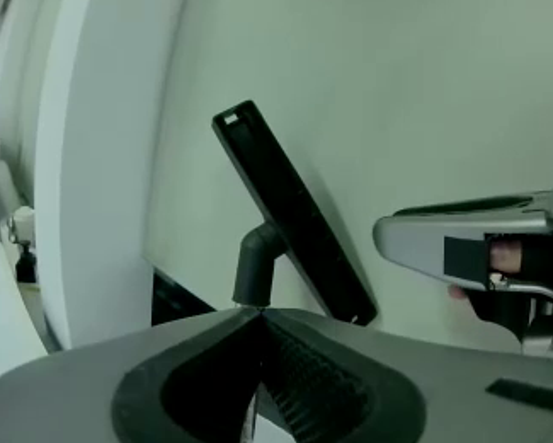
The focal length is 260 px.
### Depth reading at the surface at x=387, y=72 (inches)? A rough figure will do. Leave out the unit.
9

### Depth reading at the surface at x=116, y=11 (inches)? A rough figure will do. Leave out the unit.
11

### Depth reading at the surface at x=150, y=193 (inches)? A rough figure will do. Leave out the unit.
18

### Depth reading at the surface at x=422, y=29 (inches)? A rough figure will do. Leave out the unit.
8

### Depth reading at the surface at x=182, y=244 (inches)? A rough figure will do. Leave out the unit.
17

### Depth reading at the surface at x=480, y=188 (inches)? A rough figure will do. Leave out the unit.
8

